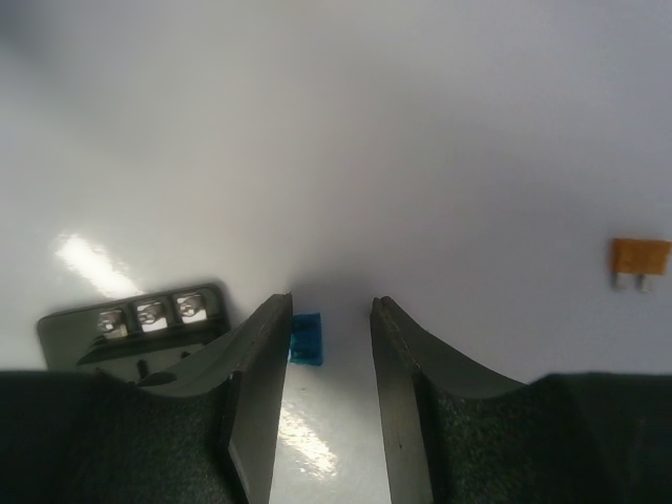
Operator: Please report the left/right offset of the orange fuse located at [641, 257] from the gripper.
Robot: Should be 11.5 cm to the right.
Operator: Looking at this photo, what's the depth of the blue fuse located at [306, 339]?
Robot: The depth is 15.0 cm.
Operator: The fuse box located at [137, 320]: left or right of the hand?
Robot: Confirmed: left.
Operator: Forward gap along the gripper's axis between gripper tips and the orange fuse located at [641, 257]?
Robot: The orange fuse located at [641, 257]: 1.2 cm.
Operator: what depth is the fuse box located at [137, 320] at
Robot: Roughly 14.9 cm from the viewpoint.
